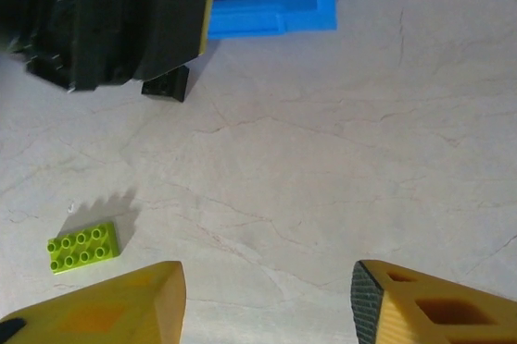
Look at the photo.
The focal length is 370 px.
1. After the black lego at column 168, row 85 and the green lego at column 83, row 246 trade places, the black lego at column 168, row 85 ends up on which side of where it started in the image, right or left?
Left
2. If someone who confuses left with right were asked to point at the object on the right here, which would they point at, the green lego at column 83, row 246 or the black lego at column 168, row 85?
The green lego
3. Suppose the wrist-camera picture is spun 180 degrees. Of the black lego at column 168, row 85 or the green lego at column 83, row 246, which ends up closer to the image's bottom?
The black lego
